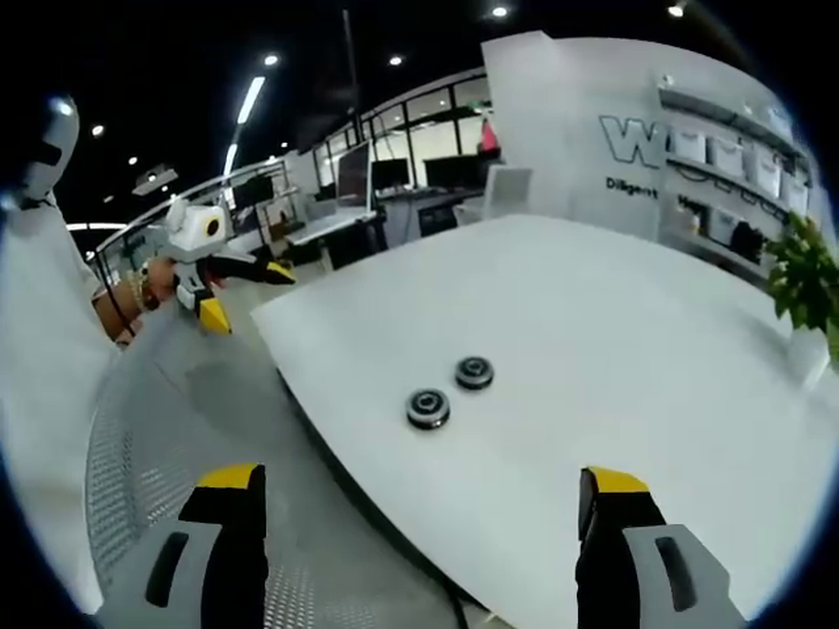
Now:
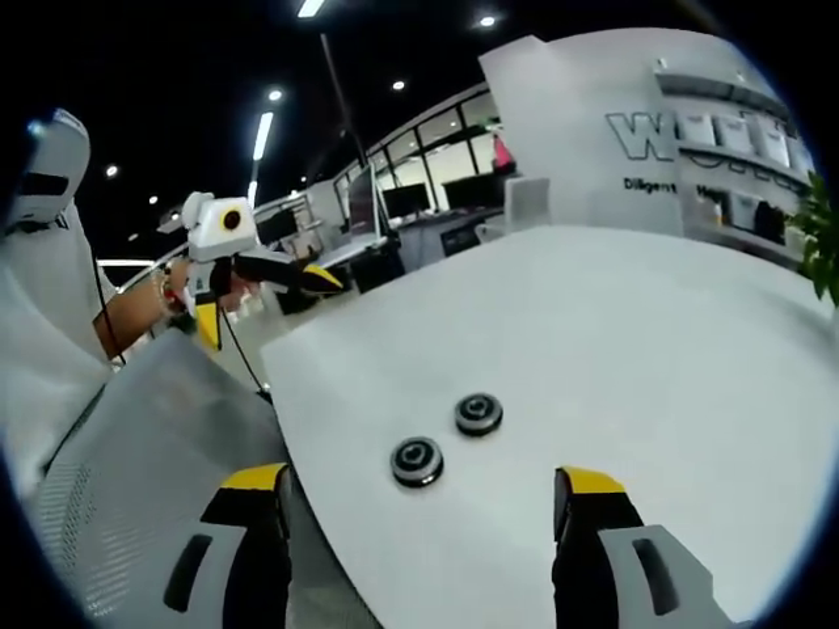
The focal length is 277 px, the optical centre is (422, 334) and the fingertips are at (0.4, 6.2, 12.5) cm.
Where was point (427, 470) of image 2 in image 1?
[437, 415]
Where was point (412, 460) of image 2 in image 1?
[426, 406]
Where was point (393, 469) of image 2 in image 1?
[408, 414]
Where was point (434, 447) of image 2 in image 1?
[443, 397]
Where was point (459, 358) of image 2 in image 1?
[452, 327]
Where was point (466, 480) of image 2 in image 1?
[469, 424]
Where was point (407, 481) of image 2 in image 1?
[420, 424]
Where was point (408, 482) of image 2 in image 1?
[421, 425]
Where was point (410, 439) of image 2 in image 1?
[423, 390]
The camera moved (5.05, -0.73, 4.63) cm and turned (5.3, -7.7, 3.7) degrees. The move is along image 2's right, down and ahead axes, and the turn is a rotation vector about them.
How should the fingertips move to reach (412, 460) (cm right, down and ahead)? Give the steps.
In image 1: (426, 406)
Lens distortion: small
Corrected for the turn = (426, 406) rotated by (-5.3, 7.7, -3.7) degrees = (470, 434)
Disparity in x = 470 - 412 = 58 px
Pixels from centre = 470 - 422 = 48 px
Depth = (focal length * move right - pixels from centre * move ahead) / disparity = (277 * 5.05 - 48 * 4.63) / 58 = (1398.85 - 222.24) / 58 = 1176.61 / 58 = 20.3 cm
Right of the camera ≈ -0.8 cm
Down from the camera ≈ 10.0 cm
Offset = (right, down, depth) - fingertips = (-0.8, 10.0, 20.3) - (0.4, 6.2, 12.5) = (-1.2, 3.8, 7.8) cm
Would the fingertips close on that exact spot? no
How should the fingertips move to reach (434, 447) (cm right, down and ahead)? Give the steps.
In image 1: (443, 397)
Lens distortion: small
Corrected for the turn = (443, 397) rotated by (-5.3, 7.7, -3.7) degrees = (487, 423)
Disparity in x = 487 - 434 = 53 px
Pixels from centre = 487 - 422 = 65 px
Depth = (focal length * move right - pixels from centre * move ahead) / disparity = (277 * 5.05 - 65 * 4.63) / 53 = (1398.85 - 300.95) / 53 = 1097.9 / 53 = 20.7 cm
Right of the camera ≈ 0.9 cm
Down from the camera ≈ 9.0 cm
Offset = (right, down, depth) - fingertips = (0.9, 9.0, 20.7) - (0.4, 6.2, 12.5) = (0.5, 2.8, 8.2) cm
Would the fingertips close on that exact spot? no
